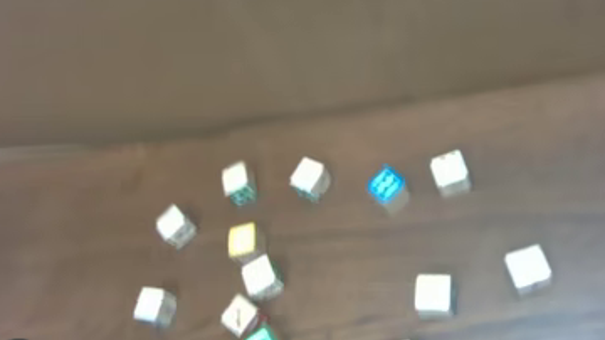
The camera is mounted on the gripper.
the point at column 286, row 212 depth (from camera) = 62.3 centimetres.
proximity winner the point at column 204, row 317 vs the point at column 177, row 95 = The point at column 204, row 317.
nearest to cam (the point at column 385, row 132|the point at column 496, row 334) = The point at column 496, row 334.
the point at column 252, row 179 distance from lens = 65.0 centimetres.
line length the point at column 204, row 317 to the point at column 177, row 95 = 28.1 centimetres.
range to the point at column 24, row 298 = 72.3 centimetres.
